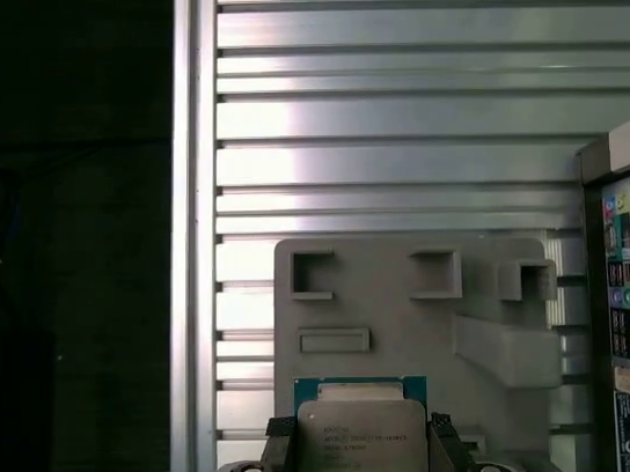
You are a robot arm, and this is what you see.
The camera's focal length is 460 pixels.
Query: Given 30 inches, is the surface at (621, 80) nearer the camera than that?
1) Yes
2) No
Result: 1)
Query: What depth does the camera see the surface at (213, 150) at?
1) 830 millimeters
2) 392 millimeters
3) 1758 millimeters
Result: 2)
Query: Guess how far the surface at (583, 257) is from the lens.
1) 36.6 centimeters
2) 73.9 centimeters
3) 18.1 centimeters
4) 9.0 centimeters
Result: 1)
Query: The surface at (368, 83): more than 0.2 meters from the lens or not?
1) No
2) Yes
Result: 2)
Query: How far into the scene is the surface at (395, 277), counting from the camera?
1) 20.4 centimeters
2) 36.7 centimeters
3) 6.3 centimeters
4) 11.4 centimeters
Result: 2)
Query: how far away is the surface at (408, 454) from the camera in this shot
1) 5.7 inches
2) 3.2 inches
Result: 1)
